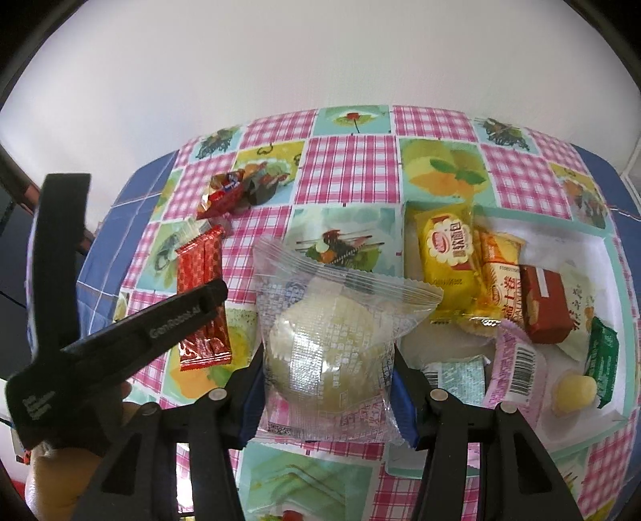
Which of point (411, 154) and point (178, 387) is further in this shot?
point (411, 154)

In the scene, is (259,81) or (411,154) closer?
(411,154)

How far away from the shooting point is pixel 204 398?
7.1cm

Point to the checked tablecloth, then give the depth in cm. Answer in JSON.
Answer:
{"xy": [344, 168], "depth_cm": 28.1}

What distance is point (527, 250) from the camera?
192 millimetres

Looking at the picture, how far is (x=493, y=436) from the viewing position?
5.5cm

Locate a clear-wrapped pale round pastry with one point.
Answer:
(332, 332)

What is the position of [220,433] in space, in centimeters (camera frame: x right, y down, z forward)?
(-3.2, 4.6, 6.0)

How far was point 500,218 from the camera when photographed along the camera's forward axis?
19.8cm

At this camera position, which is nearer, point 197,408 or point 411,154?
point 197,408

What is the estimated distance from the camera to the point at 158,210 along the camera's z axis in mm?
356

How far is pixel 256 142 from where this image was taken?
338 mm

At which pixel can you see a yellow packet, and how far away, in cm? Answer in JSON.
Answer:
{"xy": [447, 250], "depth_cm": 15.3}

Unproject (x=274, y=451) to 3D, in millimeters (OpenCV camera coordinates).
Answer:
(-44, 147, 175)

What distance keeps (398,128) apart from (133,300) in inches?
18.25

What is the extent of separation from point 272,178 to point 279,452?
1.034 feet

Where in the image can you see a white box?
(613, 256)

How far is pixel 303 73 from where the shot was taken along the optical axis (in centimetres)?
28.6

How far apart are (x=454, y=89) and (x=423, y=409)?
0.43 meters

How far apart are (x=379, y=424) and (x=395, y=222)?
20.1 cm

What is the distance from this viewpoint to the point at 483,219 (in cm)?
20.2
